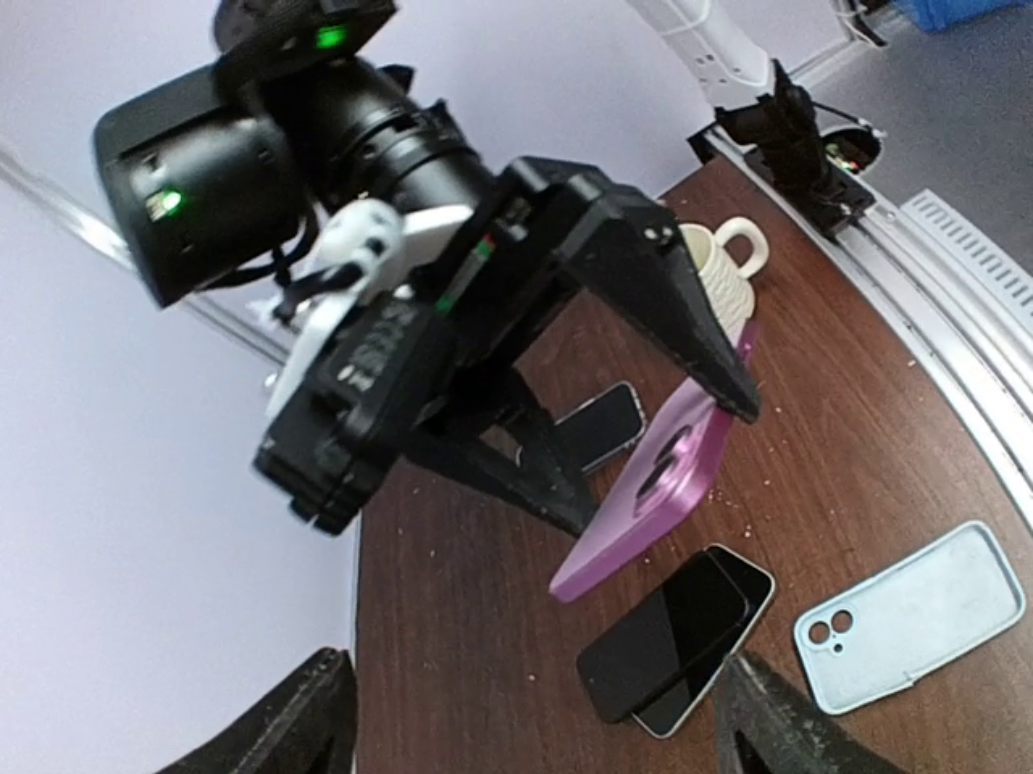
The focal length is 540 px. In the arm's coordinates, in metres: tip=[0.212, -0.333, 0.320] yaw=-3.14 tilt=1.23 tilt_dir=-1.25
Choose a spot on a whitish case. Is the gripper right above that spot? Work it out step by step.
Whitish case: at (953, 595)
Going straight down, the gripper lands at: (846, 713)
Offset right in the image: about 0.086 m
Offset up in the image: about 0.055 m
Image right, in the arm's axes = (cos(yaw), sin(yaw)) = (cos(-3.14), sin(-3.14)) = (-1.000, -0.002)
Image up, in the arm's axes = (-sin(yaw), cos(yaw)) = (0.002, -1.000)
Move = offset right * image right + offset up * image up = 0.086 * (-1.000, -0.002) + 0.055 * (0.002, -1.000) = (-0.086, -0.055) m
Goal = tip + move = (0.212, -0.333) + (-0.086, -0.055) = (0.126, -0.388) m
Length of the move = sqrt((-0.086)^2 + (-0.055)^2) = 0.102 m
Lined up (within 0.02 m)? 0.102 >= 0.02, so no
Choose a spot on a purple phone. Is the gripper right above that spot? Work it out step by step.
Purple phone: at (669, 474)
Going straight down, the gripper lands at: (846, 713)
Offset right in the image: about 0.016 m, after correcting for the viewing angle (in raw pixels, the point is left of the landing spot)
Offset up in the image: about 0.056 m
Image right, in the arm's axes = (cos(yaw), sin(yaw)) = (cos(-3.14), sin(-3.14)) = (-1.000, -0.002)
Image up, in the arm's axes = (-sin(yaw), cos(yaw)) = (0.002, -1.000)
Move = offset right * image right + offset up * image up = 0.016 * (-1.000, -0.002) + 0.056 * (0.002, -1.000) = (-0.016, -0.056) m
Goal = tip + move = (0.212, -0.333) + (-0.016, -0.056) = (0.196, -0.389) m
Length of the move = sqrt((-0.016)^2 + (-0.056)^2) = 0.058 m
Lined up (within 0.02 m)? 0.058 >= 0.02, so no
